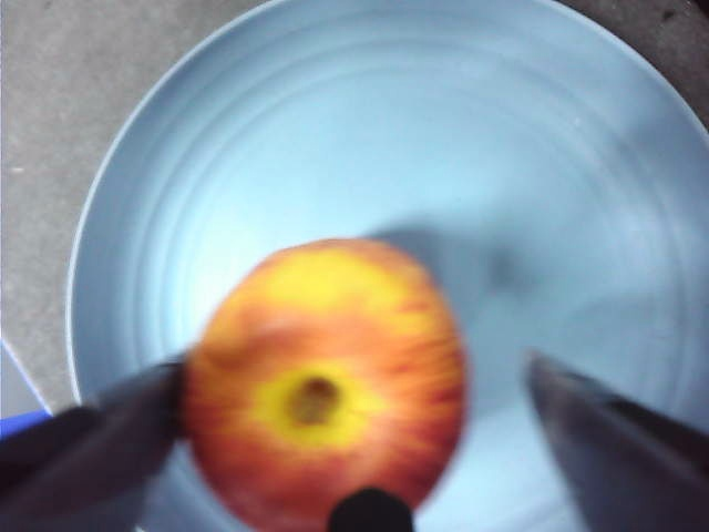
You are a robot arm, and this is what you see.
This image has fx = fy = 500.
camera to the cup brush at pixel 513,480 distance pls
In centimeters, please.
cup brush not found

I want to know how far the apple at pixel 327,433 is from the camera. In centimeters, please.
10.0

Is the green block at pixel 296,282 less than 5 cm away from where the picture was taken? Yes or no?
can't see any green block

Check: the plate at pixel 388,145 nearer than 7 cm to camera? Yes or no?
no

